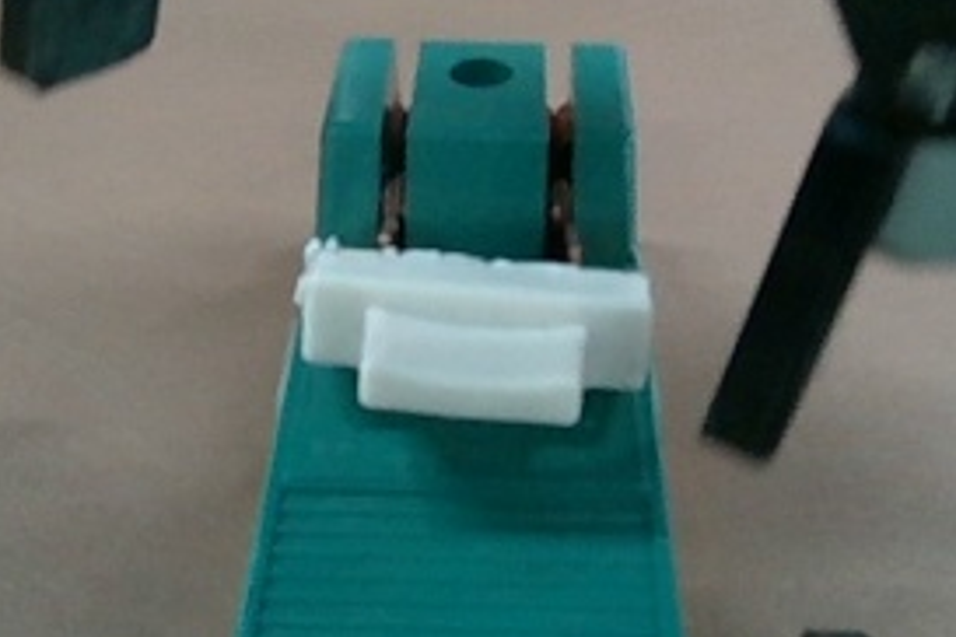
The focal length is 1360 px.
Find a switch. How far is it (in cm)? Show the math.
Position in the image: (467, 547)
Opposite edges: (271, 469), (663, 469)
Size in the image = 663 - 271 = 392 px
Real size: about 4.2 cm
Distance = focal length * real size / size in the image = 1360 * 4.2 / 392 = 14.6 cm
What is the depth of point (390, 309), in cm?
14.9
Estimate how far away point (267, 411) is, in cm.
20.3
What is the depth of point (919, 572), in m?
0.177
